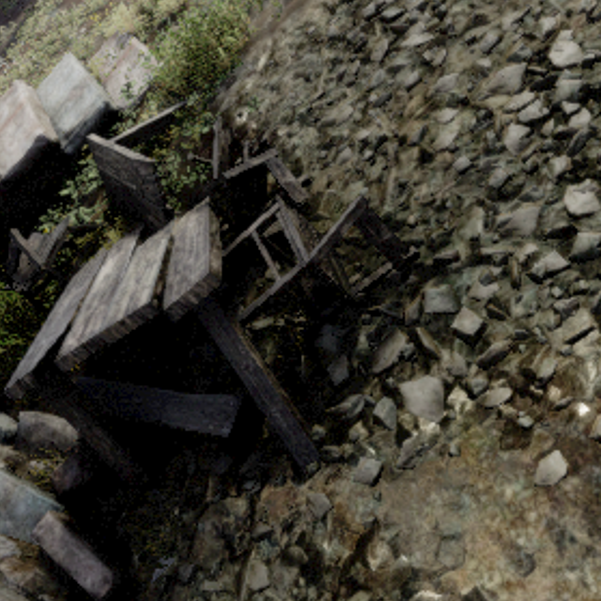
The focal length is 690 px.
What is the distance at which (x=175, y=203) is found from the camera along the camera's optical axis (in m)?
6.29

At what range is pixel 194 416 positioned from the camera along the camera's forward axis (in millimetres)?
4354

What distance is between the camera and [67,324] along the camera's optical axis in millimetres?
4552

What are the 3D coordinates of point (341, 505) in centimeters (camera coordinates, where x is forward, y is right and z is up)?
(364, 23, -110)

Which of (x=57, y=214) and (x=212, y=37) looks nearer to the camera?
(x=212, y=37)

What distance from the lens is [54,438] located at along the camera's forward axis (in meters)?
5.60

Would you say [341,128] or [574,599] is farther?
[341,128]

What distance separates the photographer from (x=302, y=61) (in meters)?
6.16

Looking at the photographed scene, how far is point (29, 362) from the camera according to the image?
432cm

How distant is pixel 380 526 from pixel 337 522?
27 cm

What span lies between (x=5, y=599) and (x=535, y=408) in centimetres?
342

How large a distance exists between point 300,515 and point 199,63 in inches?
193

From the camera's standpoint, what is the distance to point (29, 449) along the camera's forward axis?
5.80 m

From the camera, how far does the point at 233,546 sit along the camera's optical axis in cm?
396

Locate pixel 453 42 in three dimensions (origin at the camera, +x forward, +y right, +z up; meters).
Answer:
(4.97, 1.10, 1.84)

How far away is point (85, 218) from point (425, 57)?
12.8 feet

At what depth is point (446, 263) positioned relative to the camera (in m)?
3.98

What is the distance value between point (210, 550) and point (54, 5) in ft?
40.8

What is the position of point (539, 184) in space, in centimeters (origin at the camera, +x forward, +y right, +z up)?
(386, 135, 65)

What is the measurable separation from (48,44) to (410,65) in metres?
9.40

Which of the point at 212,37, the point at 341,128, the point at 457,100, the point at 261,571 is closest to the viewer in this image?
the point at 261,571

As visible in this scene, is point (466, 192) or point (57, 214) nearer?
point (466, 192)

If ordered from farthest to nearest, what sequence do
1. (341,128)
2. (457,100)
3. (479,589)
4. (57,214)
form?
(57,214) > (341,128) > (457,100) > (479,589)
